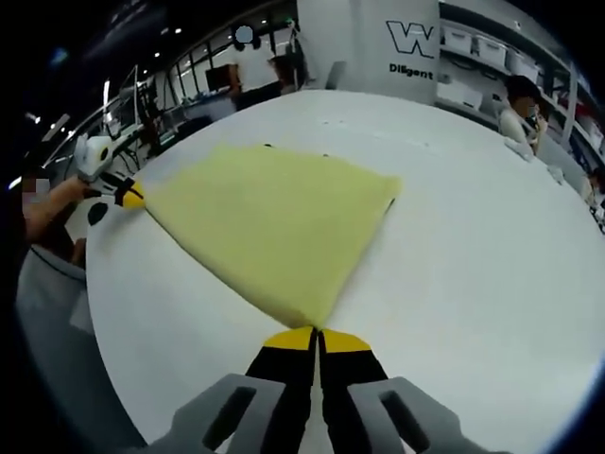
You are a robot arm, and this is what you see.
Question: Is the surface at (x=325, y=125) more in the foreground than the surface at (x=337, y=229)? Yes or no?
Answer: no

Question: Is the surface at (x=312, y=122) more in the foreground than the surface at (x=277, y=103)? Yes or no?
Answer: yes

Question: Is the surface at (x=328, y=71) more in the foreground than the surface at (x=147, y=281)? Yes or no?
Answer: no

